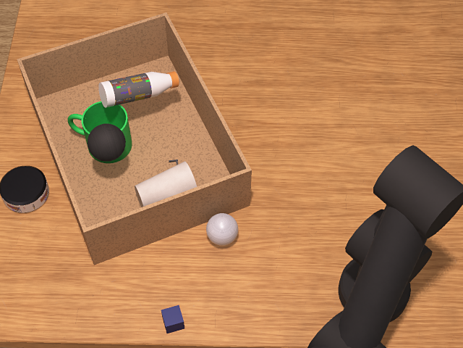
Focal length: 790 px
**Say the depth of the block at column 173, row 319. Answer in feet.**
4.3

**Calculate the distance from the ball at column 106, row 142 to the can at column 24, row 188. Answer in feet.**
0.6

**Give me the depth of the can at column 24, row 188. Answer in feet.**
4.7

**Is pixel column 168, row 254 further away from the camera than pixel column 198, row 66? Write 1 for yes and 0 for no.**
0

